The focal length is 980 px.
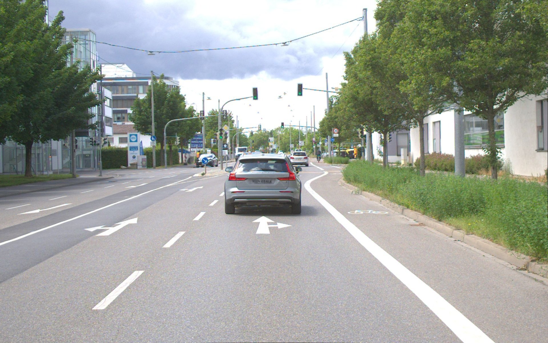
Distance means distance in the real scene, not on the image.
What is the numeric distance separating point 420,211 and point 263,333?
14585 millimetres

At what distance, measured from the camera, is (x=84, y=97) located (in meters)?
63.2

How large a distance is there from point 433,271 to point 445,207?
7.71 meters

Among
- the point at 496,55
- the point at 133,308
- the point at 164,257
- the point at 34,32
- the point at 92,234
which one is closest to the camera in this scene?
the point at 133,308

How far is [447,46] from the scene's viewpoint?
21789 mm

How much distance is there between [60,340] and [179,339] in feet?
3.11

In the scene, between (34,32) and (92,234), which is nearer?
(92,234)

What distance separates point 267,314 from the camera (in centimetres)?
893

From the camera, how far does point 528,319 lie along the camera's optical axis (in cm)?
862

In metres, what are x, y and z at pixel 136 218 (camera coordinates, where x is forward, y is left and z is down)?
(21.34, 2.96, 1.09)

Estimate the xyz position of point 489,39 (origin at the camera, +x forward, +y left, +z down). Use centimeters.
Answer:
(2104, -468, -275)

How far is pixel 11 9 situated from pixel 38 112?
21.4 ft

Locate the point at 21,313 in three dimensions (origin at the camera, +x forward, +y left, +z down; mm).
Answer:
(9129, 2342, 1344)

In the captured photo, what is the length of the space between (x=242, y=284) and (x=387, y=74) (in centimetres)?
2306

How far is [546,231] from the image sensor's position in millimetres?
12360

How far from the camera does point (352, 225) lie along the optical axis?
62.3 ft

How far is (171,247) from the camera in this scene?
1498cm

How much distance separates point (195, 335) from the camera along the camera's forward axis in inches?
319

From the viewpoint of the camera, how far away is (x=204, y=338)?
25.9 ft

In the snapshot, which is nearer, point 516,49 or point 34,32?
point 516,49

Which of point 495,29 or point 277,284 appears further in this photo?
point 495,29

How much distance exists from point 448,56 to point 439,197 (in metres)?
3.79

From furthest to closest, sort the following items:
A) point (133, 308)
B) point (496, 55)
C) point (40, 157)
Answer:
1. point (40, 157)
2. point (496, 55)
3. point (133, 308)
